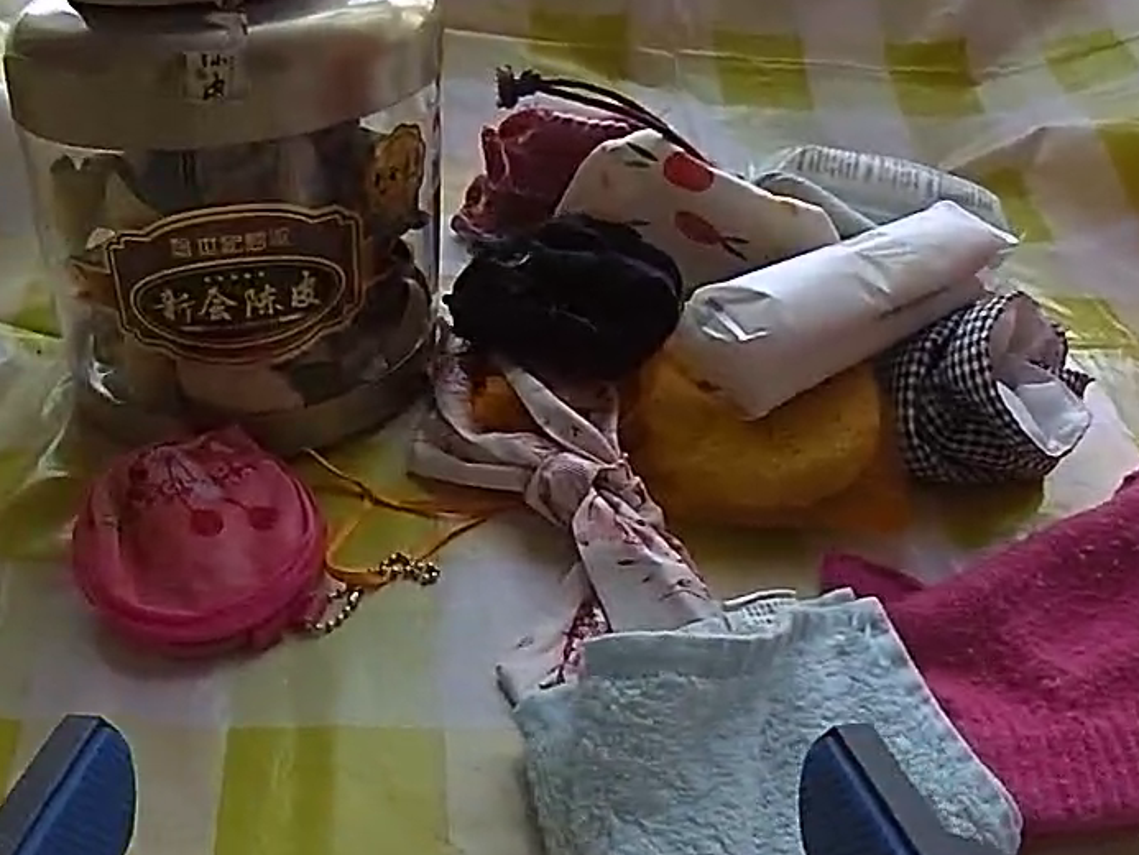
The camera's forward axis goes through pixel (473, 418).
Q1. Give the black scrunchie's coordinates in the camera frame, in inches, with axes x right, y down, z forward.
A1. (1.3, -1.9, 12.7)

Q2. What is the 3D position of the metal-lidded jar relative to the camera, given as x, y, z in inches with axes x right, y down, z forward?
A2. (-2.4, -3.1, 10.1)

